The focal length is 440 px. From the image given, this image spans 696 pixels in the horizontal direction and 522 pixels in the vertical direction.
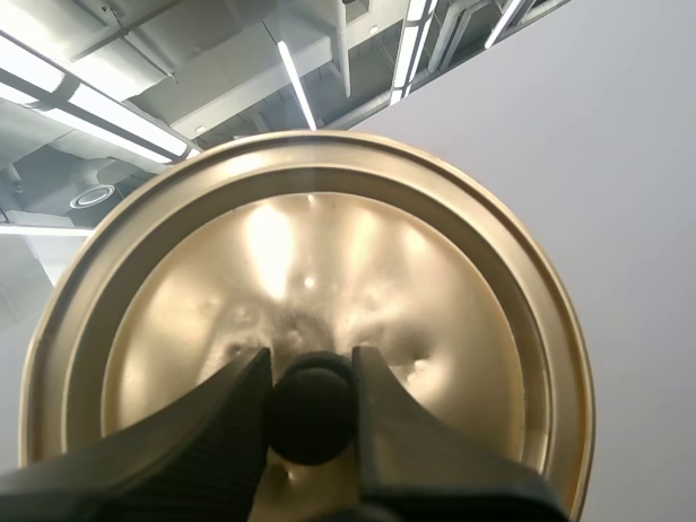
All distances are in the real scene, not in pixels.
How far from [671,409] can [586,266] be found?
0.512ft

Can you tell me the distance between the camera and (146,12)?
2549mm

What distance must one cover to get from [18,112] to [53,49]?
42.6 centimetres

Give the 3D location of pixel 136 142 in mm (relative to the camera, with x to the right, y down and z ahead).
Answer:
(-1361, -760, 2835)

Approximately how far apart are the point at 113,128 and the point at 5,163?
970 mm

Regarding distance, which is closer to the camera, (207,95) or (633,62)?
(633,62)

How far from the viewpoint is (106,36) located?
2623 mm

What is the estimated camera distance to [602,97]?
1.264 ft

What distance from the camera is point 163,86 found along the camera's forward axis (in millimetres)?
3246

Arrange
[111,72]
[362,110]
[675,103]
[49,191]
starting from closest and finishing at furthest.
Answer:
[675,103] → [111,72] → [49,191] → [362,110]

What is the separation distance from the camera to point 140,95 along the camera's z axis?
3.25 m

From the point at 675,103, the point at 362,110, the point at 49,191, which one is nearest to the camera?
the point at 675,103

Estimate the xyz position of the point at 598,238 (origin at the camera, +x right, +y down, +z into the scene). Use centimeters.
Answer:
(22.5, -2.0, 38.6)

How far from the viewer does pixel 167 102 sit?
3449 millimetres

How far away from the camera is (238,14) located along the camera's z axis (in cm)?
279.6

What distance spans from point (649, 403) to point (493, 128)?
0.29m

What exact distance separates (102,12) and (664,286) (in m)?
3.01

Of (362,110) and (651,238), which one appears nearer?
(651,238)

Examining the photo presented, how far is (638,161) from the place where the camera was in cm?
38.4

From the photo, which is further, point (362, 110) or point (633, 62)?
point (362, 110)

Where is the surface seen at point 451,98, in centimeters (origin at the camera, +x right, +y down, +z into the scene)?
(9.3, -14.6, 38.9)

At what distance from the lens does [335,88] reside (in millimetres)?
4024

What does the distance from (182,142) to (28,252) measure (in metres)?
1.20
